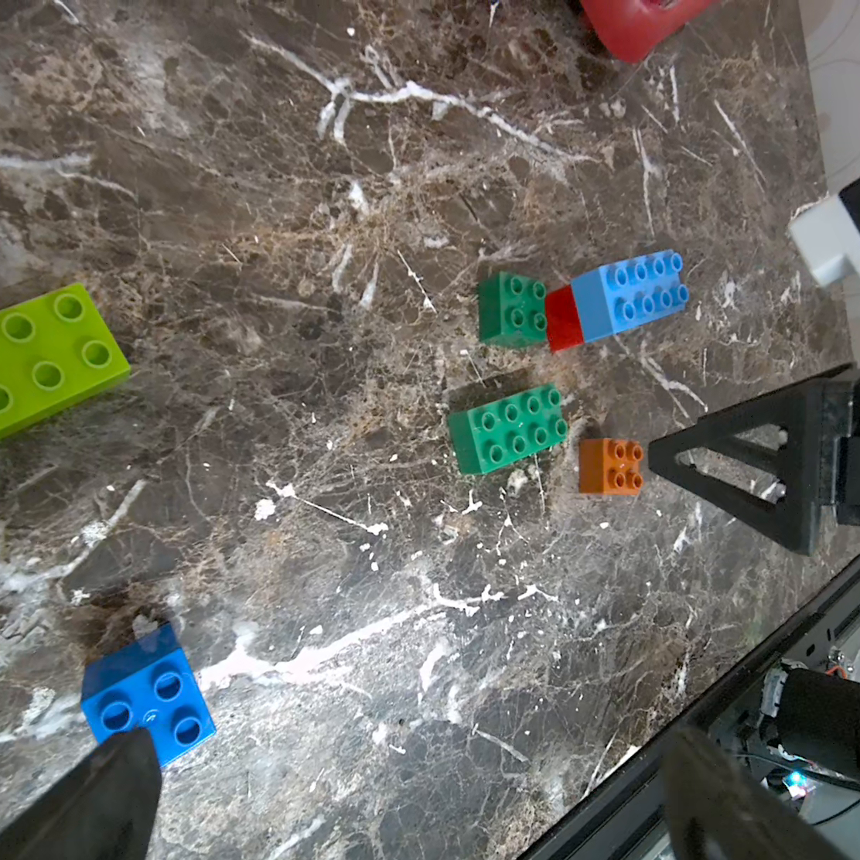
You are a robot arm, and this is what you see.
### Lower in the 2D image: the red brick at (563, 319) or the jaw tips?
the jaw tips

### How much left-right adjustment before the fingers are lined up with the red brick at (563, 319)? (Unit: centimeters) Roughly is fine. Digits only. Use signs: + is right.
9

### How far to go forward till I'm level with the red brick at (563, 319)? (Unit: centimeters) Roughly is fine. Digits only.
24

